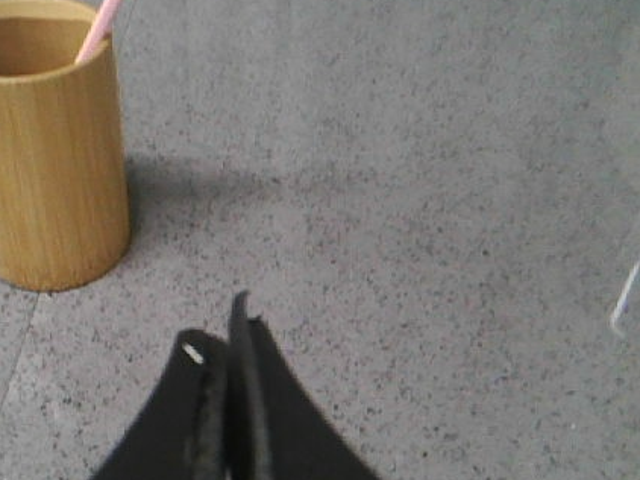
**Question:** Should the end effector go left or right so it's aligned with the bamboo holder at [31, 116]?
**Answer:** My answer: left.

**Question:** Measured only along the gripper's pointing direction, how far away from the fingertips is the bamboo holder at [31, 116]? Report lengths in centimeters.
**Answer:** About 21.3 cm.

